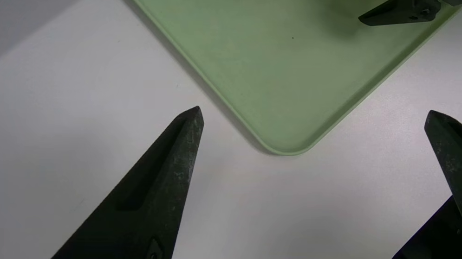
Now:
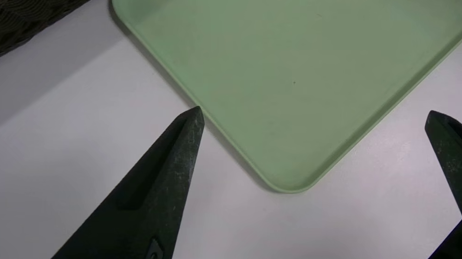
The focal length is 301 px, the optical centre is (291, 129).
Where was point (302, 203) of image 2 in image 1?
[299, 165]
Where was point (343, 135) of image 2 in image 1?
[343, 96]
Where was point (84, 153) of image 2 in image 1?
[67, 110]
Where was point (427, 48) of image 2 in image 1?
hidden
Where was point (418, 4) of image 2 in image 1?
out of view
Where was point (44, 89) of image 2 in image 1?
[18, 39]
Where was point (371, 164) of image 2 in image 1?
[371, 127]
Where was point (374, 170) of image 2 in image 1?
[374, 134]
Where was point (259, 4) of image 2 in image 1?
out of view
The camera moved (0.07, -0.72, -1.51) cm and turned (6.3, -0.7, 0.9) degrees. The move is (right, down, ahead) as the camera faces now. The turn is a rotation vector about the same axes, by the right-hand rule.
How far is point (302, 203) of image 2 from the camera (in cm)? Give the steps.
Same point in image 1: (299, 165)
Lens distortion: small
Corrected for the turn = (299, 165) rotated by (-6.3, 0.7, -0.9) degrees = (304, 199)
Disparity in y = 199 - 203 = -4 px, too small to triangulate
Estimated depth ≈ 29.3 cm
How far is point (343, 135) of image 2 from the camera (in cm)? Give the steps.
Same point in image 1: (343, 96)
Lens distortion: small
Corrected for the turn = (343, 96) rotated by (-6.3, 0.7, -0.9) degrees = (346, 128)
Disparity in y = 128 - 135 = -7 px, too small to triangulate
Estimated depth ≈ 30.6 cm
